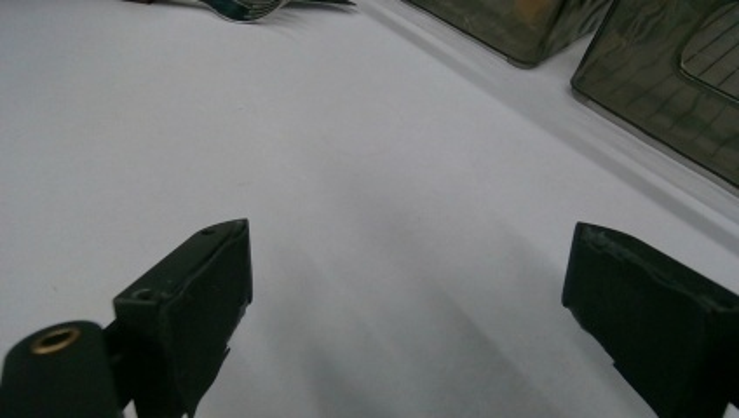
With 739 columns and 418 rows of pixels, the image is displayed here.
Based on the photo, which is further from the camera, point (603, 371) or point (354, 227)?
point (354, 227)

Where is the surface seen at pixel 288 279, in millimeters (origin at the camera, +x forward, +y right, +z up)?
(131, -28, -24)

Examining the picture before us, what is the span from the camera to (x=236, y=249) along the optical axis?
0.080m

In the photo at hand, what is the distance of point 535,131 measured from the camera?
0.176m

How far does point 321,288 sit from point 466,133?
9.8cm

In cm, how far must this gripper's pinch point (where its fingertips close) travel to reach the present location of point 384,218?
3.4

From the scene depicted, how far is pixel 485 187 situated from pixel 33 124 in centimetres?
20.5

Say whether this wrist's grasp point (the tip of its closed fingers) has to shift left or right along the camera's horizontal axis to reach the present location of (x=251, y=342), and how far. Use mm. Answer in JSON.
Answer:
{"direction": "left", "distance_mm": 46}

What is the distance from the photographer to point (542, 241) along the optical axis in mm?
141

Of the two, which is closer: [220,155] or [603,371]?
[603,371]

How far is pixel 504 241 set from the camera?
0.462 ft

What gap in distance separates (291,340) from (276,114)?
4.24 inches

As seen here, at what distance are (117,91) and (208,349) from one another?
0.573ft

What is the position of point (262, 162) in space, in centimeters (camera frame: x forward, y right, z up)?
(16.2, -4.6, 2.0)

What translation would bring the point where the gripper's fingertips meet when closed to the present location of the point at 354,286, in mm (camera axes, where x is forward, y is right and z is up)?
(17, -14, -20)

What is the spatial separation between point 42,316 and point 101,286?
1.8cm

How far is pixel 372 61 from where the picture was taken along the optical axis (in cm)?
20.6

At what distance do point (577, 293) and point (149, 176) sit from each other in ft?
0.523

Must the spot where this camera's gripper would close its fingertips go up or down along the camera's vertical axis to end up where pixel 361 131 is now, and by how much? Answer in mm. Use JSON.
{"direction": "up", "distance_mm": 42}

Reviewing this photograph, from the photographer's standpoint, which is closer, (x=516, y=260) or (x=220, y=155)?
(x=516, y=260)

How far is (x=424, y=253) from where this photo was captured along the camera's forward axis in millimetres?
138

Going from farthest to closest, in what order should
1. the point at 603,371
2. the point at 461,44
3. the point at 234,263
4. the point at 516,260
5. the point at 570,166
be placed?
the point at 461,44 → the point at 570,166 → the point at 516,260 → the point at 603,371 → the point at 234,263

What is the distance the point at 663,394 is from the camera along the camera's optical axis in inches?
2.59

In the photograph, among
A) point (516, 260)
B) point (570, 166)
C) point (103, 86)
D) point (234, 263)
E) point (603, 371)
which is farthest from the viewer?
point (103, 86)

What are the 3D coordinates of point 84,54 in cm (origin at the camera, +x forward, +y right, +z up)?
(20.6, -15.6, 8.5)

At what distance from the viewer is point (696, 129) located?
0.157 m

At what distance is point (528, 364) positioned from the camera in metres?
0.115
